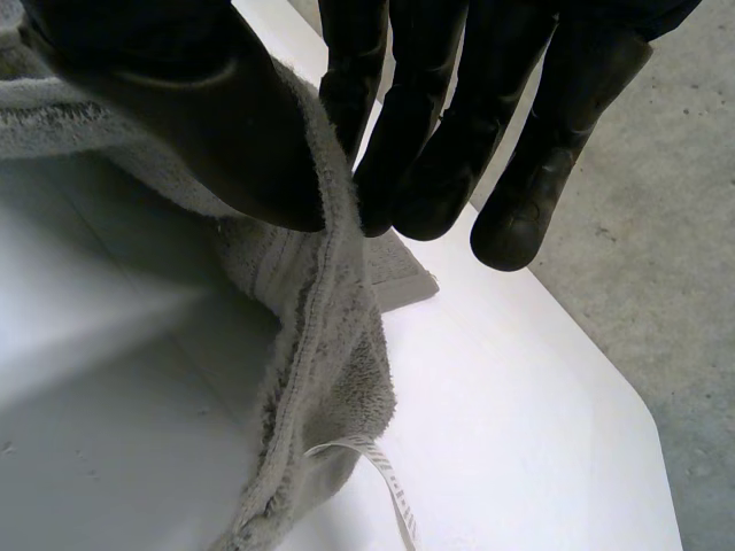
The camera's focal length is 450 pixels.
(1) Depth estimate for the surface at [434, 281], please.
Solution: 383mm.
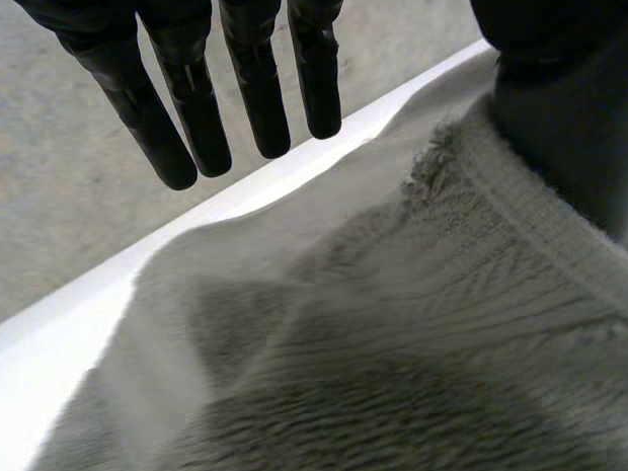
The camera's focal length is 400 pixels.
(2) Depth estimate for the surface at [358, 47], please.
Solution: 656mm.
